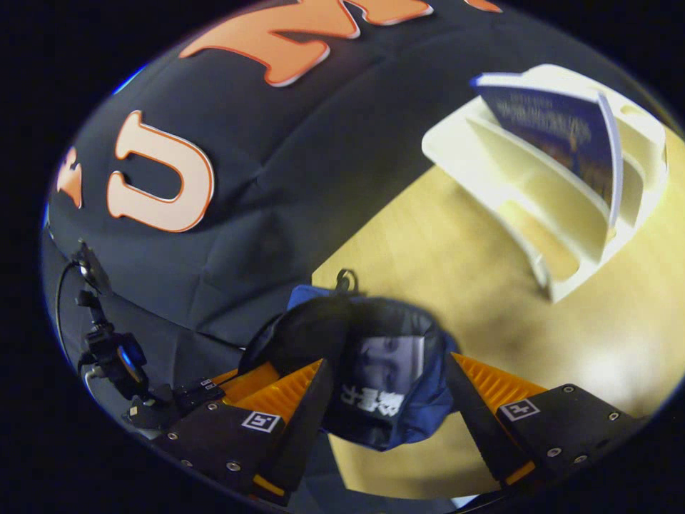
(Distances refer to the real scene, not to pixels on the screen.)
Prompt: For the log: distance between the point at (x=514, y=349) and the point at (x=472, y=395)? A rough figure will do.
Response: 24 cm

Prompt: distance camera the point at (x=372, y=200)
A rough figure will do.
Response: 53 cm

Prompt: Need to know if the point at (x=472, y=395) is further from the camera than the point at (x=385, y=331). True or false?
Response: false

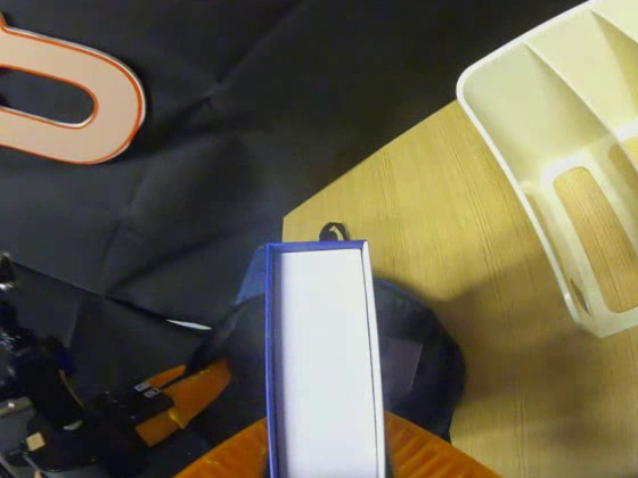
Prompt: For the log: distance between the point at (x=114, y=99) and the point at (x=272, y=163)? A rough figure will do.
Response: 28 cm

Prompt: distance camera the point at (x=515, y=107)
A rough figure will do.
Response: 29 cm

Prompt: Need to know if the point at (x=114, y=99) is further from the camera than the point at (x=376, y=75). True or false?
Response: false

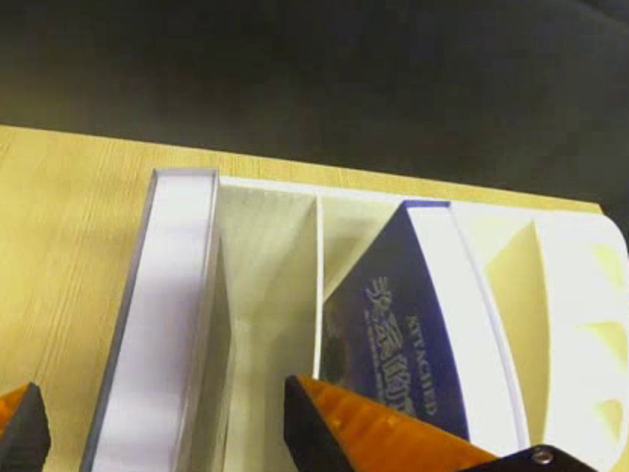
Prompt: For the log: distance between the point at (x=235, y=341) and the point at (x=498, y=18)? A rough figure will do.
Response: 36 cm

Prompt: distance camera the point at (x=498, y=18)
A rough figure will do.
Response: 33 cm

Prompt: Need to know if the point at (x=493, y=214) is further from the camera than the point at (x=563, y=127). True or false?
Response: false

